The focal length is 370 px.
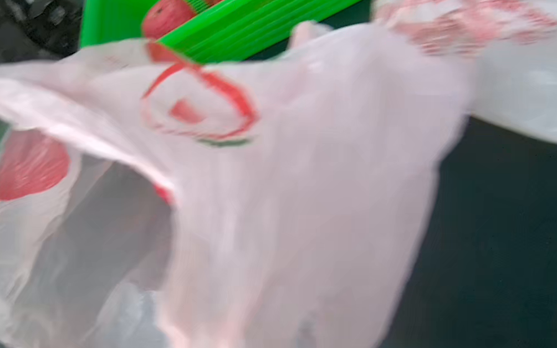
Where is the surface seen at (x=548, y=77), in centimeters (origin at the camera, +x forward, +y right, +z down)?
(28.8, 16.2, -5.3)

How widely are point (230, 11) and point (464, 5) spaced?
0.647 ft

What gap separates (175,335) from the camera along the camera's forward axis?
0.261 ft

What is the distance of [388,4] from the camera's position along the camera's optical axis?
1.151 ft

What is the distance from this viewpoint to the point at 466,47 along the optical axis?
313 mm

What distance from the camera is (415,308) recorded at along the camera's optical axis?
290mm

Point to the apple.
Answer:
(27, 167)

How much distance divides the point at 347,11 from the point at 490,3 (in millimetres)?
165

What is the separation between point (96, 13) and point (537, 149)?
18.05 inches

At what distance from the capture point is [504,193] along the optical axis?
312mm

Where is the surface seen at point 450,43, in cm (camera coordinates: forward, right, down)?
(31.9, 11.7, -8.4)

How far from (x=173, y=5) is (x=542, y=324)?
0.442 m

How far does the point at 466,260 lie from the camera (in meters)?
0.297

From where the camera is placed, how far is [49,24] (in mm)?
462

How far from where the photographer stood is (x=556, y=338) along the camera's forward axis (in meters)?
0.263
